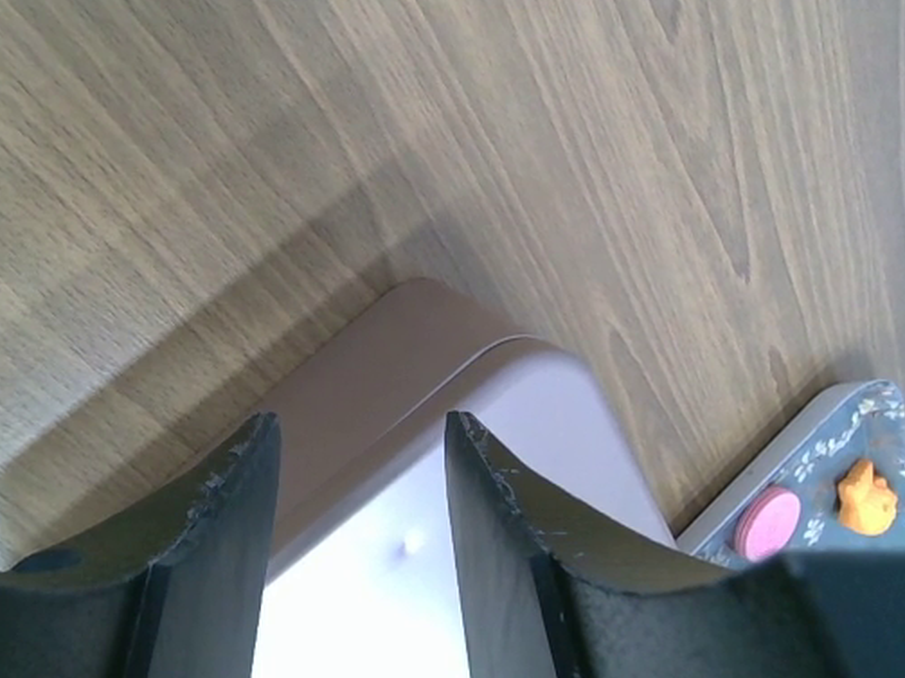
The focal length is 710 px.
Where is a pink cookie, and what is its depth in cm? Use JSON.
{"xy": [769, 522], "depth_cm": 38.4}
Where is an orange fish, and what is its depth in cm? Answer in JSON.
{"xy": [864, 497], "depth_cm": 42.0}
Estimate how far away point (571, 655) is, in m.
0.06
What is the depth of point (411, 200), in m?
0.22
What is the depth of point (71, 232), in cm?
17.8
